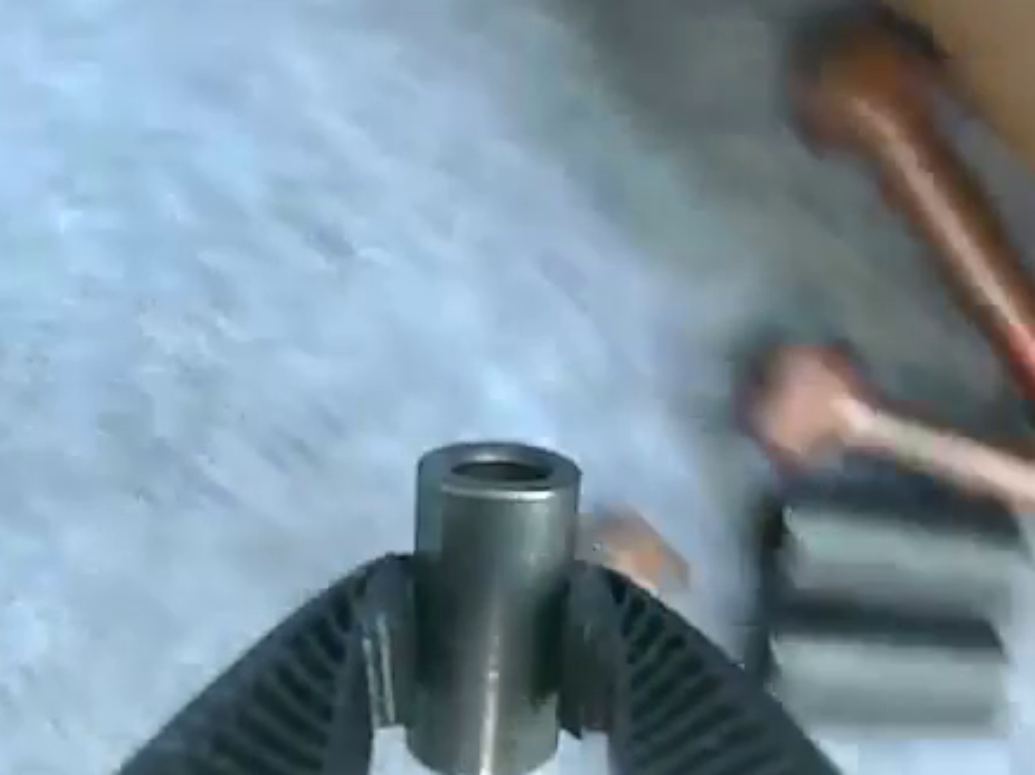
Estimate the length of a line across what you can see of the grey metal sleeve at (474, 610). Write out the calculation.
Real size ≈ 1.6 cm
Edges: (417, 606), (561, 617)
Size in pixels = √((561 - 417)² + (617 - 606)²) = 144 px
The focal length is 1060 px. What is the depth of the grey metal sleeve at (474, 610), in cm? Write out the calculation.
Distance = focal length · real size / size in pixels = 1060 · 1.6 / 144 = 11.8 cm
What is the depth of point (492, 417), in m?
0.15
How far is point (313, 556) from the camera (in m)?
0.15
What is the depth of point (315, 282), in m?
0.15
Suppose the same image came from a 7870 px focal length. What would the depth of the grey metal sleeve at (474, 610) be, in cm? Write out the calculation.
Distance = focal length · real size / size in pixels = 7870 · 1.6 / 144 = 87.4 cm
